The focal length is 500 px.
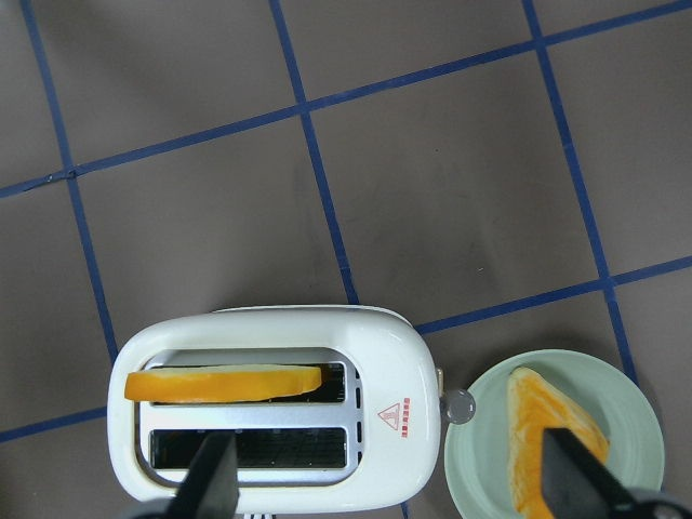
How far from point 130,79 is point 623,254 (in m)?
0.512

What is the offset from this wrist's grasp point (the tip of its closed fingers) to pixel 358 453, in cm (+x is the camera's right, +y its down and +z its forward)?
(-0.5, 7.0, 17.0)

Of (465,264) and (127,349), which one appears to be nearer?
(127,349)

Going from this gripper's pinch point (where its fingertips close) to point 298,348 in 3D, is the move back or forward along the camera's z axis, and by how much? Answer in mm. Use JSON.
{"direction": "forward", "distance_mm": 174}

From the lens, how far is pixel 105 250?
0.502 meters

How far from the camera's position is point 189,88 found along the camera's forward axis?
499 mm

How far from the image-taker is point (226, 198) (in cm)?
49.7

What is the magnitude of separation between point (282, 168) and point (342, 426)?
266mm

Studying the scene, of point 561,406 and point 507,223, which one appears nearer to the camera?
point 561,406

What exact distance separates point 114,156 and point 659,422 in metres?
0.591

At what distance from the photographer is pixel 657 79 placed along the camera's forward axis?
0.479 m

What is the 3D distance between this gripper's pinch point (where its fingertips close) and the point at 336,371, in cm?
18.3

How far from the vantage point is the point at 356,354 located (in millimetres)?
327

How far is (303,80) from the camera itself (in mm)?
494

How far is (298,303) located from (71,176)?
26.2cm

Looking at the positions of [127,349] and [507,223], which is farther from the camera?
[507,223]

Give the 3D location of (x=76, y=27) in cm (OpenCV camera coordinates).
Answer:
(-27.5, -23.5, 50.5)

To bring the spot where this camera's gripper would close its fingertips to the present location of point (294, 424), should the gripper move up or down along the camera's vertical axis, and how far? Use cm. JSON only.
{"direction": "down", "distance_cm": 5.1}

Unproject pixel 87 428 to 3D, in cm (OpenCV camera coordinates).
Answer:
(-26.2, 17.0, 50.4)

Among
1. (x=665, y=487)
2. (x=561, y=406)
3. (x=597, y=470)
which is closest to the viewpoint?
(x=597, y=470)

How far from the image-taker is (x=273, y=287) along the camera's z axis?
1.622 ft

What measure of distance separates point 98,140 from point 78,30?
114 millimetres

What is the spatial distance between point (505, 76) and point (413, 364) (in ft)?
1.025

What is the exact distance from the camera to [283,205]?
49.4cm

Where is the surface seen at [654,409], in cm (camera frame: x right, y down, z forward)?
(29.2, 14.3, 47.8)

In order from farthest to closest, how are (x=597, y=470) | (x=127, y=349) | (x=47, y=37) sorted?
(x=47, y=37) > (x=127, y=349) > (x=597, y=470)

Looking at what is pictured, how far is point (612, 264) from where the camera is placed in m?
0.480
